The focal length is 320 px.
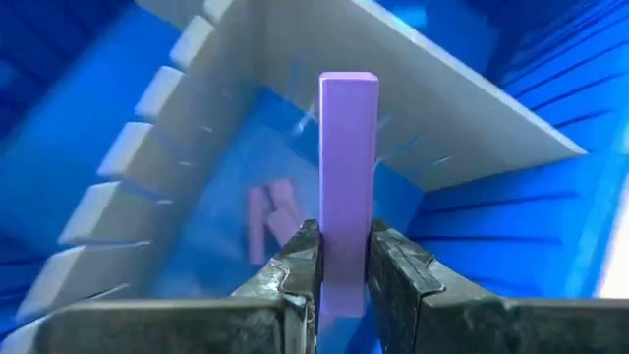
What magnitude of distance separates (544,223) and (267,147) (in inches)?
10.15

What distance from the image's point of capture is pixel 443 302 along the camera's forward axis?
55 millimetres

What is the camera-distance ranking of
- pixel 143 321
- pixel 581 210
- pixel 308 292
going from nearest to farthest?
1. pixel 143 321
2. pixel 308 292
3. pixel 581 210

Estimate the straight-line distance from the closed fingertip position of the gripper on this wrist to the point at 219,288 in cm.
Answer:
24.9

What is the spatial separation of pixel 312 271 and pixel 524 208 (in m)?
0.210

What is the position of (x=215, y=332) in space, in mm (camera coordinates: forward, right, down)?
(36, -11, 17)

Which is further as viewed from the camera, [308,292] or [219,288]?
[219,288]

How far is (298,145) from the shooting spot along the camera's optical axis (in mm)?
353

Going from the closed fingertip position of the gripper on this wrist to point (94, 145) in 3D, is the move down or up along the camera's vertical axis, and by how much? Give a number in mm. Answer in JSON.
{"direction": "up", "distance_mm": 53}

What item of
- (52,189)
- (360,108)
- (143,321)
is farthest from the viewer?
(52,189)

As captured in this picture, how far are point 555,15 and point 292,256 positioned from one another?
1.353 feet

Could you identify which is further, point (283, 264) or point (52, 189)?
point (52, 189)

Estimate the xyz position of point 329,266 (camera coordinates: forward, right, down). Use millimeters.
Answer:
(94, 4, 26)

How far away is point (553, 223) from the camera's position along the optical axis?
0.192 m

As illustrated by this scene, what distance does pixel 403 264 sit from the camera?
7.2 centimetres

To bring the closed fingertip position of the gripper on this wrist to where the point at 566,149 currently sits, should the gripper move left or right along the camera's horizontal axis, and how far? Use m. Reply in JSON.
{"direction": "right", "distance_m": 0.151}

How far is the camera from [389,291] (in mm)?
75

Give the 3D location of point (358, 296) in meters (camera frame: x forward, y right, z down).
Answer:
(0.096, 0.012, 0.035)

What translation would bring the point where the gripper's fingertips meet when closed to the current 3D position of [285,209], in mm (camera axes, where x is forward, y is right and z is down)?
(219, -43, 12)

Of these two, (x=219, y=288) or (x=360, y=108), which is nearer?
(x=360, y=108)

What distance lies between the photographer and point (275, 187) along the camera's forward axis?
13.14 inches

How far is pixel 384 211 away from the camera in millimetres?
356

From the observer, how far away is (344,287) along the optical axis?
0.313 feet

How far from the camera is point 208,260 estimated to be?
31.8 centimetres

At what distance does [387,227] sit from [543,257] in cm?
14.7

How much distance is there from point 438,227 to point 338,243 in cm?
23.8

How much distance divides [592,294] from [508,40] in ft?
1.087
